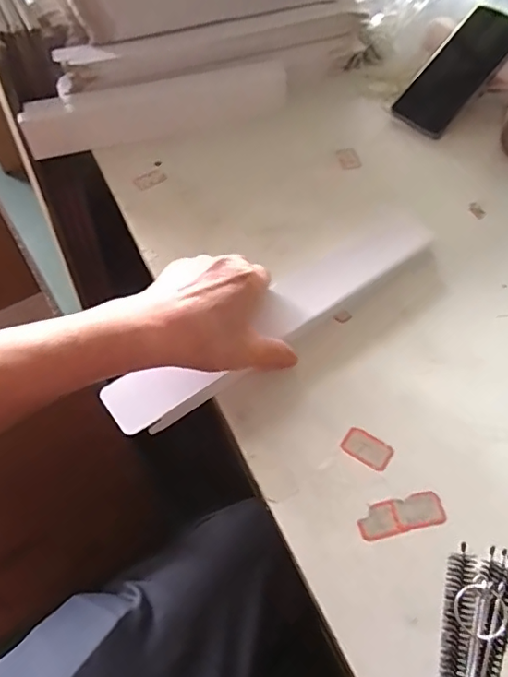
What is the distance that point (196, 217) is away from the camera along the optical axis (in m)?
0.536

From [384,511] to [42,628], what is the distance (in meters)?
0.314

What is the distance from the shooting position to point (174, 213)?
54.4 cm

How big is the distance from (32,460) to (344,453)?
0.422m

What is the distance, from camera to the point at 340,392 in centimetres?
42.2

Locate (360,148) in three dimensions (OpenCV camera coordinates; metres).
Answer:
(0.124, -0.222, 0.599)

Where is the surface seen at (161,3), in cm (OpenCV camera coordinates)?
(-10.3, -37.3, 57.2)

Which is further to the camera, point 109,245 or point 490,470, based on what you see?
point 109,245

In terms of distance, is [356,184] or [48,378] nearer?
[48,378]

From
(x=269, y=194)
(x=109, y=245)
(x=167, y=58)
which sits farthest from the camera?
(x=109, y=245)

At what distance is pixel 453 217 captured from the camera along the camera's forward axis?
52.5cm

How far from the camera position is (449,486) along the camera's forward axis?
376mm

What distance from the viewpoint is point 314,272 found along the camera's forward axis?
19.15 inches

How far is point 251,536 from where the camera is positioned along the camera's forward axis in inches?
20.09

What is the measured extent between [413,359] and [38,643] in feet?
1.297

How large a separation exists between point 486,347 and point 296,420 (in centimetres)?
17.7

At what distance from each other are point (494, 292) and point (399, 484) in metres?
0.209

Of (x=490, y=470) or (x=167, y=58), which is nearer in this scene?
(x=490, y=470)

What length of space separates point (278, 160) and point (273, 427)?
1.051 feet

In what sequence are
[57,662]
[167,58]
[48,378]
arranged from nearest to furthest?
[48,378], [57,662], [167,58]

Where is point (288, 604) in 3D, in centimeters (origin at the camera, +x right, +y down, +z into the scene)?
(3.5, 26.9, 52.0)

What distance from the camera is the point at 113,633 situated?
42.6 centimetres

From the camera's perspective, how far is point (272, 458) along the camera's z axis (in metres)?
0.394
